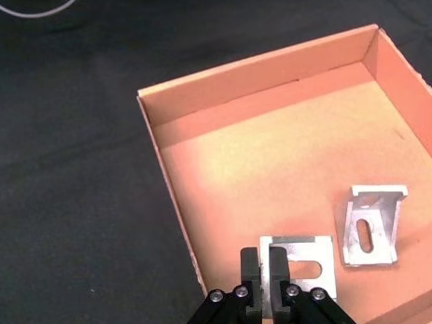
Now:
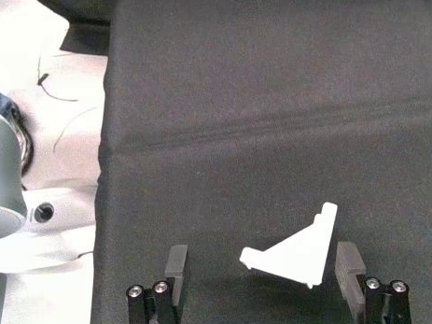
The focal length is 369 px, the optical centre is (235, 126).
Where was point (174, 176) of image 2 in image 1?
out of view
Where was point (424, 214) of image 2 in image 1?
[54, 256]
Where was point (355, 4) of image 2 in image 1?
[18, 72]
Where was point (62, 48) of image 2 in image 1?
out of view
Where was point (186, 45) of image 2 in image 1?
out of view
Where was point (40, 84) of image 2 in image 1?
out of view
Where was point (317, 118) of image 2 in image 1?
out of view
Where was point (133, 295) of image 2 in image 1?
on the gripper
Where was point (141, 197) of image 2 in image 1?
out of view
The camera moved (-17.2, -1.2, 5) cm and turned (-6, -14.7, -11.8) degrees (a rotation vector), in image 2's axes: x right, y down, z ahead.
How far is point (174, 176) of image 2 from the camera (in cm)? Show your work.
In image 1: out of view, so can't triangulate
Depth by eye ≈ 23.1 cm
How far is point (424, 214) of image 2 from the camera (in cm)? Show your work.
In image 1: (54, 256)
Lens distortion: small
With the camera's turn undone = (54, 256) rotated by (6, 14.7, 11.8) degrees = (147, 179)
Disparity in x = 147 - 424 = -277 px
Pixels from centre = 147 - 235 = -88 px
Depth = (focal length × move right - pixels from centre × move ahead) / disparity = (369 × (-17.2) - (-88) × 5) / (-277) = (-6346.8 - (-440)) / (-277) = -5906.8 / (-277) = 21.3 cm
